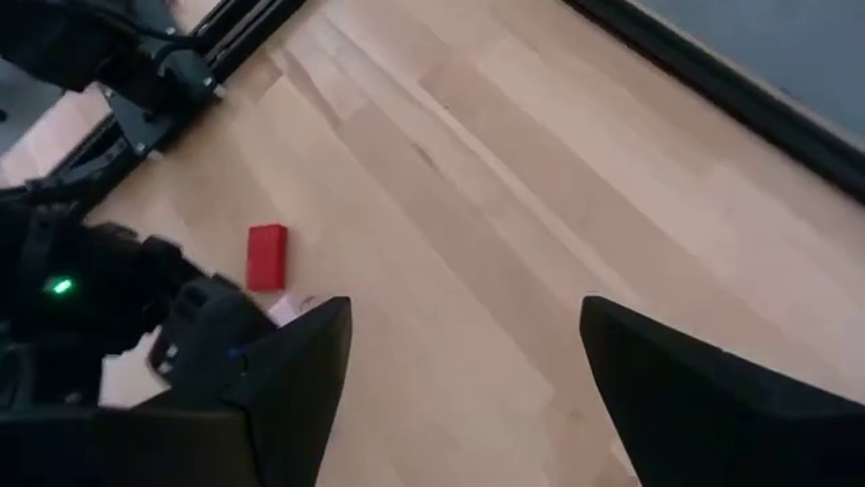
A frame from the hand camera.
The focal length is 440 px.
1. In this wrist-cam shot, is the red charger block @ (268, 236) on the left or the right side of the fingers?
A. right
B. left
B.
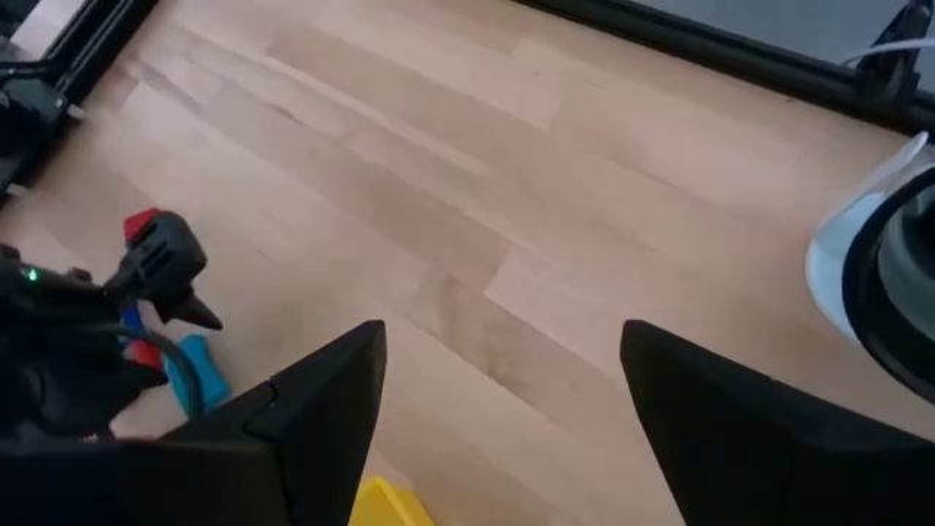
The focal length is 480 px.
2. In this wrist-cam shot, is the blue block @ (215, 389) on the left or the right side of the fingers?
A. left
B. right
A.
